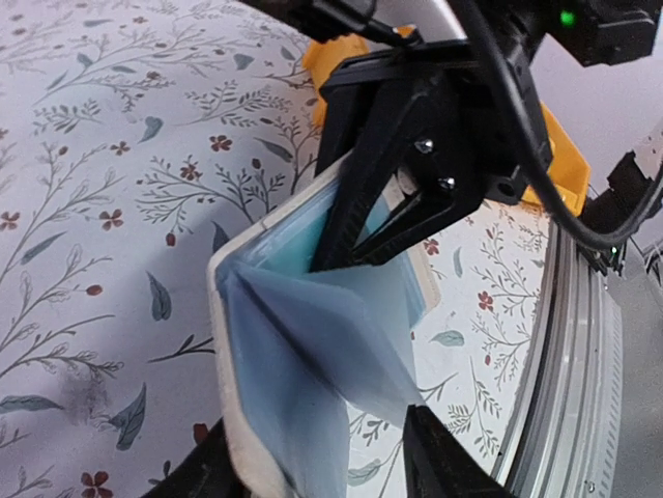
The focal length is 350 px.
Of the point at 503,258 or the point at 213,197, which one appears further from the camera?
the point at 503,258

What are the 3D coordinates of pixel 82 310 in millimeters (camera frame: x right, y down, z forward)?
(-115, 31, 136)

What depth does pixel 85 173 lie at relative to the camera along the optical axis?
171 mm

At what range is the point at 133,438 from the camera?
0.12m

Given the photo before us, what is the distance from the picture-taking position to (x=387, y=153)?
4.56 inches

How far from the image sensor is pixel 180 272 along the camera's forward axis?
169 millimetres

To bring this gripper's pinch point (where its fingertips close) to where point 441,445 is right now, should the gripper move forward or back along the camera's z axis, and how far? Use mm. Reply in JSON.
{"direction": "back", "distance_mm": 24}

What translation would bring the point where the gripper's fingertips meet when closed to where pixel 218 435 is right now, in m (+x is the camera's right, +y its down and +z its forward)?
(-0.027, -0.006, -0.020)

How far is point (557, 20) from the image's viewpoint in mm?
135

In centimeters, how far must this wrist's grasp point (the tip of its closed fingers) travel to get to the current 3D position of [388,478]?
9.6

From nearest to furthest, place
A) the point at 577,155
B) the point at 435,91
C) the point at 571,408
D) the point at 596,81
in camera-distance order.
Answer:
1. the point at 435,91
2. the point at 571,408
3. the point at 577,155
4. the point at 596,81

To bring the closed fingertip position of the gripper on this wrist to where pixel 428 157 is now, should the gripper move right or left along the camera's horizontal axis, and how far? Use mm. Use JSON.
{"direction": "right", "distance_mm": 37}

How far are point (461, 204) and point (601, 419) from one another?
29.6cm

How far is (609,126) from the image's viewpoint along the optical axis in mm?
515

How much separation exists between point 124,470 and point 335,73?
0.20 metres

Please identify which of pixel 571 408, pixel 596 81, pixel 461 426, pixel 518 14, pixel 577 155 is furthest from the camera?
pixel 596 81

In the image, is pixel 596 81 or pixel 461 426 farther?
pixel 596 81

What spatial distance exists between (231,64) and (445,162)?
0.795ft

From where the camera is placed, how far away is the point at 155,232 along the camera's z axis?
0.570ft

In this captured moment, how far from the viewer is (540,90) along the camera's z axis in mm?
561

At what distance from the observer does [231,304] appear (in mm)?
101

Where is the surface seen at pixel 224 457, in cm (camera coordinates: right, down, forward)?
(-2.4, 4.9, 6.9)

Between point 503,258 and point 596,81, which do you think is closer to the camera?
point 503,258

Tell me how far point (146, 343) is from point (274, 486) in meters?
0.11

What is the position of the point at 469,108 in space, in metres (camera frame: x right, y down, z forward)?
(0.052, -0.050, 0.116)

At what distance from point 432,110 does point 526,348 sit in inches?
8.82

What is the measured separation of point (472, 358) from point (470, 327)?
0.94 inches
